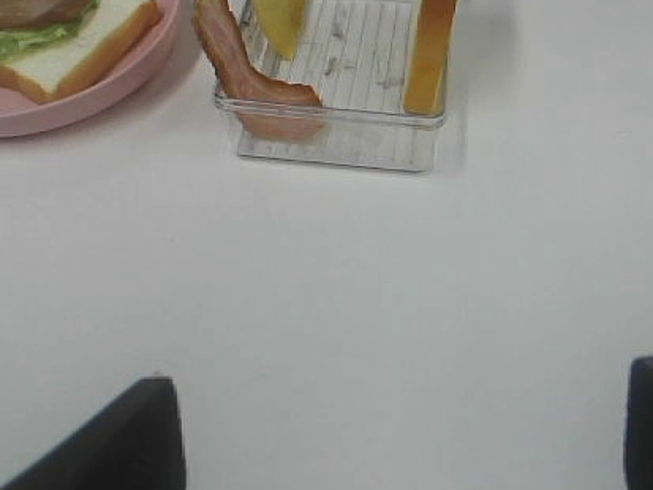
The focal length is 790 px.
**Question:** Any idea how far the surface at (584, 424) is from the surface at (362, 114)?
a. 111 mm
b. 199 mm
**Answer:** b.

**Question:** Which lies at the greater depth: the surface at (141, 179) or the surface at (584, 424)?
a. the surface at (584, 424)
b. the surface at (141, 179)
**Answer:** b.

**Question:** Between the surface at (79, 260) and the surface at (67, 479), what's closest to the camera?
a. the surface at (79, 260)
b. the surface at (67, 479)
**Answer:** b.

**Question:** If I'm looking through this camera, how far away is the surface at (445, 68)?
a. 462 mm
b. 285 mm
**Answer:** a.

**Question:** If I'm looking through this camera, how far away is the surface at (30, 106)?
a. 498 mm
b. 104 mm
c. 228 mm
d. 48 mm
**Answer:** a.

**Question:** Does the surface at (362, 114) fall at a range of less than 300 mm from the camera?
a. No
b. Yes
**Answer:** a.

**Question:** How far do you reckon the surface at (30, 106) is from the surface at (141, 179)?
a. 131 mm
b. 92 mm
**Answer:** b.

